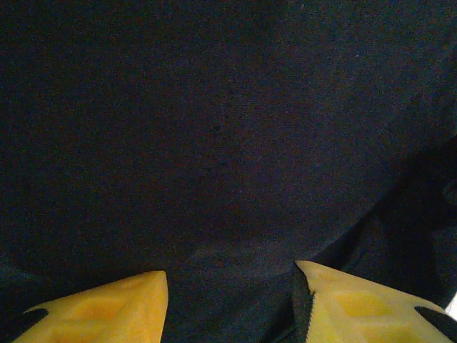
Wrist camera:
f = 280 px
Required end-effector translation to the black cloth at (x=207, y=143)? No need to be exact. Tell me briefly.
Looks like 1 centimetre left, 4 centimetres up and 2 centimetres forward.
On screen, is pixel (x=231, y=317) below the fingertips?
Yes.
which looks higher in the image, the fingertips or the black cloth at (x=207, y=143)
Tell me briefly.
In the image, the black cloth at (x=207, y=143) appears higher than the fingertips.
